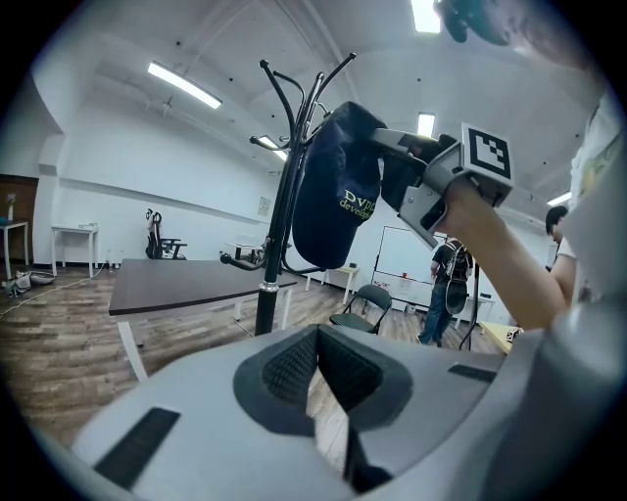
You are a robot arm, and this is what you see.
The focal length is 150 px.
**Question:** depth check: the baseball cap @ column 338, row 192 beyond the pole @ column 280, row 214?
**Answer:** No

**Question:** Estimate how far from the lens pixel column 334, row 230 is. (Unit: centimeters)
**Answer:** ~20.7 centimeters

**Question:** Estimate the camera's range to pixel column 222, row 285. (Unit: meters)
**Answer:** ~0.835 meters

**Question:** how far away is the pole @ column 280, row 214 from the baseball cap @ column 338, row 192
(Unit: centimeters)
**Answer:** ~20.3 centimeters

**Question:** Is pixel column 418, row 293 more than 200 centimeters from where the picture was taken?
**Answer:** Yes

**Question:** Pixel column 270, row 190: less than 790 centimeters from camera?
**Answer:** Yes

